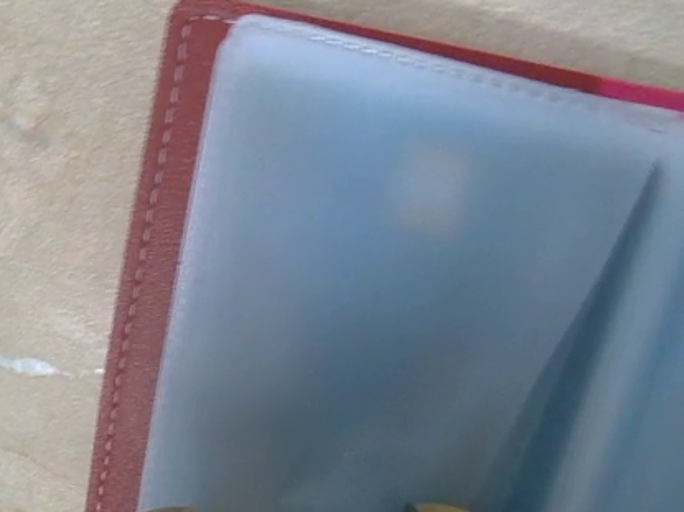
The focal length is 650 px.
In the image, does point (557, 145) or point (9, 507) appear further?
point (9, 507)

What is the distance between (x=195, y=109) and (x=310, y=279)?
0.035 metres

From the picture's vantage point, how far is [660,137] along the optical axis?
0.247ft

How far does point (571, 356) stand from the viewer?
0.266 ft

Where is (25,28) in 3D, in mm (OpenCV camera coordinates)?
(-52, -37, 105)

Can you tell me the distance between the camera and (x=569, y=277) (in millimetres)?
78

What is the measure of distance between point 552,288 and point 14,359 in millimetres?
92

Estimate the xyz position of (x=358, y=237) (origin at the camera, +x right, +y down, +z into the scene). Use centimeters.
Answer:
(0.2, -0.2, 7.9)

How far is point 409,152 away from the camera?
0.251 ft

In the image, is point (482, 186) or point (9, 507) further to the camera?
point (9, 507)

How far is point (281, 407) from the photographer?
0.085 m

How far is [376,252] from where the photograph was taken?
0.261 ft

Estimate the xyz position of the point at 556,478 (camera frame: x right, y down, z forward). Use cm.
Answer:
(2.7, 2.9, 8.3)

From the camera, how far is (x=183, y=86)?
0.321ft

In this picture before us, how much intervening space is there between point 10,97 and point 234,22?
42 mm

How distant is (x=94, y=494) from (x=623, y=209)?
0.314ft

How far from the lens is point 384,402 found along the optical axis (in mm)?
83

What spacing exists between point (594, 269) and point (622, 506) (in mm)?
31

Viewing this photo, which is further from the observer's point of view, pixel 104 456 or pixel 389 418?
pixel 104 456

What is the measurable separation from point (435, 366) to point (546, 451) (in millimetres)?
19

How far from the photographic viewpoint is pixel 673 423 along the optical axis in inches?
3.18
